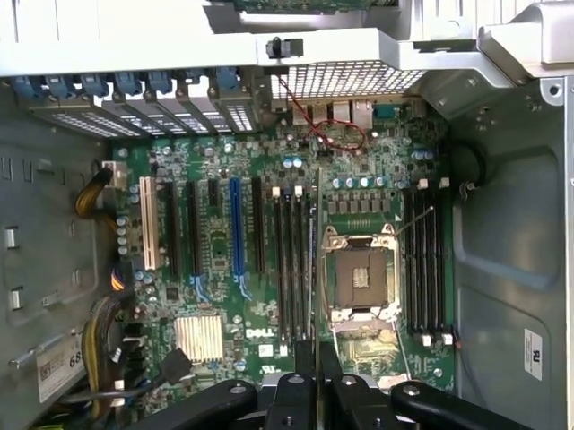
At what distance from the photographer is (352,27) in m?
0.35

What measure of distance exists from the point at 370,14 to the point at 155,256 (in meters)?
0.30

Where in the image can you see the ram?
(316, 260)

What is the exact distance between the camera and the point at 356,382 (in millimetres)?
99

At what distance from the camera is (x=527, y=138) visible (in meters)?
0.23

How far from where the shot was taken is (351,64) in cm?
22.9

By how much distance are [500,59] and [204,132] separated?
23.4cm

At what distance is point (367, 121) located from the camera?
30.8 centimetres

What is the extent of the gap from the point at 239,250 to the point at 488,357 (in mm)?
234

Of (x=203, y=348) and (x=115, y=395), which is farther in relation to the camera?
(x=203, y=348)

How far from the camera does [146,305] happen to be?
13.47 inches

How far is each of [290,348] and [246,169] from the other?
0.587ft

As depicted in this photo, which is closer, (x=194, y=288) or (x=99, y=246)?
(x=99, y=246)

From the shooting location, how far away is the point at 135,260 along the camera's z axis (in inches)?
13.34

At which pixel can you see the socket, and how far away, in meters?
[361, 278], 0.344 meters

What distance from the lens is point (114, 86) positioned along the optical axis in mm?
223

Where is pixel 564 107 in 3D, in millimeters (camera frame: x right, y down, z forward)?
(151, -61, 189)

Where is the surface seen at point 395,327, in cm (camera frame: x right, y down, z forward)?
(10.5, 10.4, 33.8)

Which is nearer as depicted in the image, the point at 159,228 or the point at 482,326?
the point at 482,326
